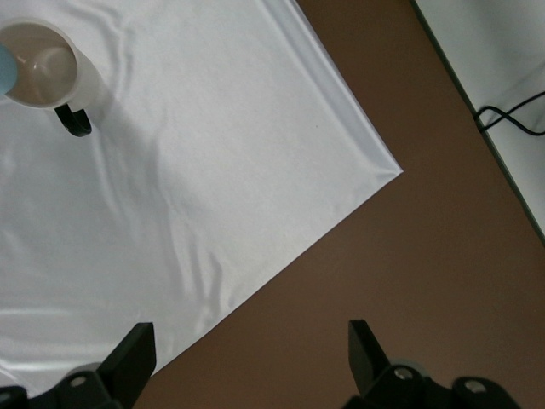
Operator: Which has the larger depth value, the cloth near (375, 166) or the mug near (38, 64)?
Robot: the cloth
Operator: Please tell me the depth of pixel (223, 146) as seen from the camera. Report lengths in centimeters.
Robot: 50 centimeters
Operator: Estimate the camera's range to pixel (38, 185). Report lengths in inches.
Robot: 18 inches
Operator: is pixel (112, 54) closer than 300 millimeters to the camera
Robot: no
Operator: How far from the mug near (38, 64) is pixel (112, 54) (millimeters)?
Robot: 91 millimeters
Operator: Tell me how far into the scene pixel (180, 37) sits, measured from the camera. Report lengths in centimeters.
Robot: 46 centimeters
